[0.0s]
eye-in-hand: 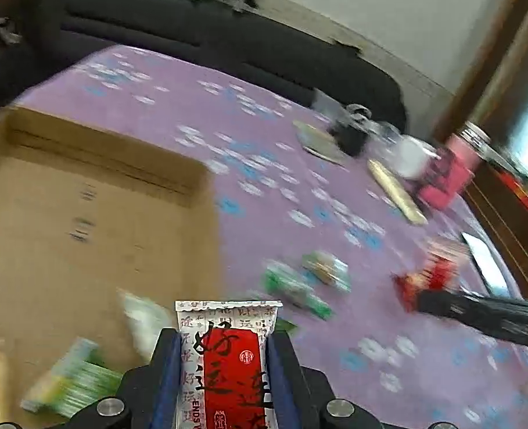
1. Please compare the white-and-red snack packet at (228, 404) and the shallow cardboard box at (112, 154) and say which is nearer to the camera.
The white-and-red snack packet
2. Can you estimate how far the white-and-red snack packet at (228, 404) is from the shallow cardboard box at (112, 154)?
About 10.3 in
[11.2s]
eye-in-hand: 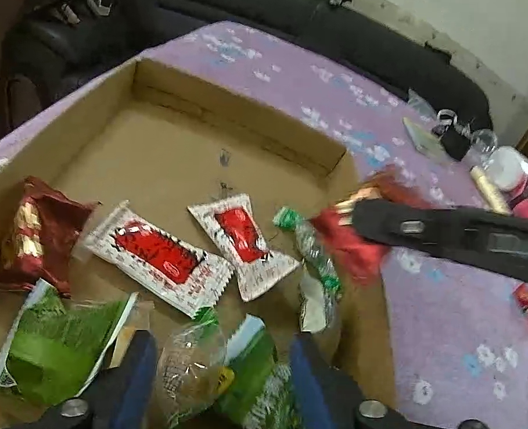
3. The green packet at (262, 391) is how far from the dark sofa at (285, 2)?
About 59.5 in
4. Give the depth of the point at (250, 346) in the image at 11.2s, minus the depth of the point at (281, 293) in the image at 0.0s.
-6.0 in
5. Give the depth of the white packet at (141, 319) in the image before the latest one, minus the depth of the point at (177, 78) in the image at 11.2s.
-3.6 in
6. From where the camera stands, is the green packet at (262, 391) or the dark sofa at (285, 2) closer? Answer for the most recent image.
The green packet
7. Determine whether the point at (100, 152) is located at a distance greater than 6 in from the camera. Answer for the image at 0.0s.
Yes
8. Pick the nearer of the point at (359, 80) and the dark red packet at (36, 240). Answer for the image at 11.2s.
The dark red packet at (36, 240)
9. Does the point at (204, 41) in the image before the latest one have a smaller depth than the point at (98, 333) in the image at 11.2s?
No
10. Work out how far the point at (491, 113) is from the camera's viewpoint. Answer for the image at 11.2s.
About 63.7 in
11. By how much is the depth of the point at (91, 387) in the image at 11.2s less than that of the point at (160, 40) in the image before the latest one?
48.8 in
